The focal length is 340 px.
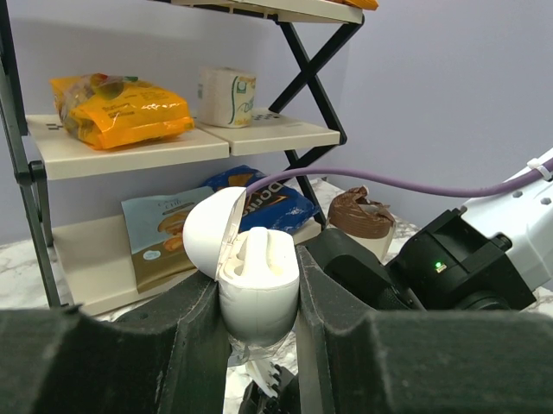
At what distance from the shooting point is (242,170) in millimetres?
792

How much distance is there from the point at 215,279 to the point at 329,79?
94.2cm

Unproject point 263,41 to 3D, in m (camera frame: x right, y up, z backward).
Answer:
(-0.034, 0.385, -0.764)

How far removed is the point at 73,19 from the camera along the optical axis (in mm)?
540

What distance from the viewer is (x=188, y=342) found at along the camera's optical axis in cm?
6.6

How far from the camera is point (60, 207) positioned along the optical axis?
63.2cm

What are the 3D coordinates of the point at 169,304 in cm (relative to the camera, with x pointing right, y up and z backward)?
(-2.7, -2.3, -8.4)

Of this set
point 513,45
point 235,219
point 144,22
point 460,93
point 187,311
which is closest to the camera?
point 187,311

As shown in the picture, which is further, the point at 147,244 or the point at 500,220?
the point at 147,244

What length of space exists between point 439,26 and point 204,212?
2.807 ft

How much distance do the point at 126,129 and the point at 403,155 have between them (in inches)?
27.53

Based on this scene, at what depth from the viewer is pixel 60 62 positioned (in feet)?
1.811

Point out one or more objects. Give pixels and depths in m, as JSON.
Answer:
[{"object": "charging case", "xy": [257, 285], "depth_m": 0.090}]

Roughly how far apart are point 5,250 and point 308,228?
553 millimetres

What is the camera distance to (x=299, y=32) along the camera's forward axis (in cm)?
82.0

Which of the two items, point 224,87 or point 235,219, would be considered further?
point 224,87

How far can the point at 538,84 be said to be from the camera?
2.077 ft

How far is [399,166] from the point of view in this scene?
897 millimetres
